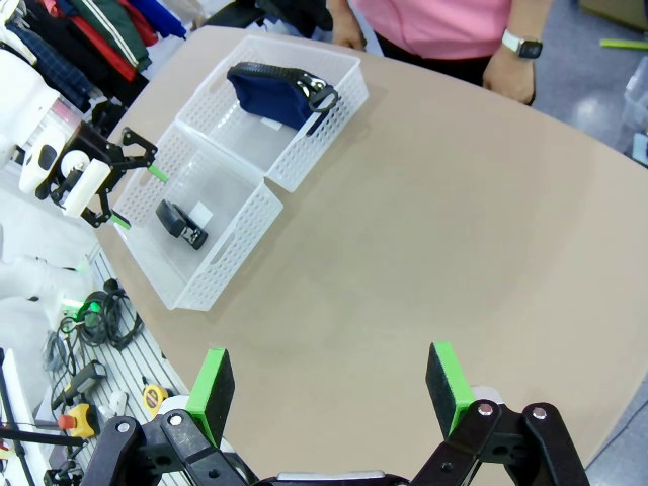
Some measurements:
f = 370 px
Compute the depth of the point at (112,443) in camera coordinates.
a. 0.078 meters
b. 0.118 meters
a
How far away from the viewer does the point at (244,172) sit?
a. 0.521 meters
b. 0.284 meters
a
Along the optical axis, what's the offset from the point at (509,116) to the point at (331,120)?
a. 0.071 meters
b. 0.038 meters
a
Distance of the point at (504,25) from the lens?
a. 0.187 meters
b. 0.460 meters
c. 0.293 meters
b
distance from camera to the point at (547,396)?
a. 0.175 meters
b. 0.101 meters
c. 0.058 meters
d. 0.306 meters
d
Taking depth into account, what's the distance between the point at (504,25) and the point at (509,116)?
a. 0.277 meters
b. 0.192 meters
b
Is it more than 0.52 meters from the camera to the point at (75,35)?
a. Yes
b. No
a
